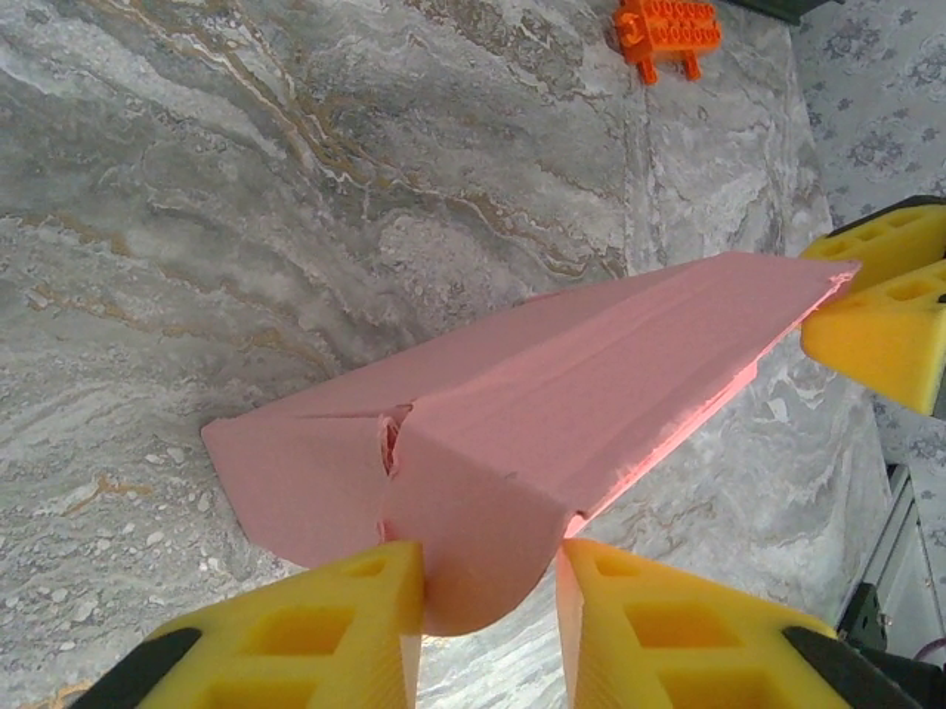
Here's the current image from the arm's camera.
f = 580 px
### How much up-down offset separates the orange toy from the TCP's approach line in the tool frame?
Shift 0.099 meters up to line up.

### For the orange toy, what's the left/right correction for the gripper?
0.101 meters to the right, more or less.

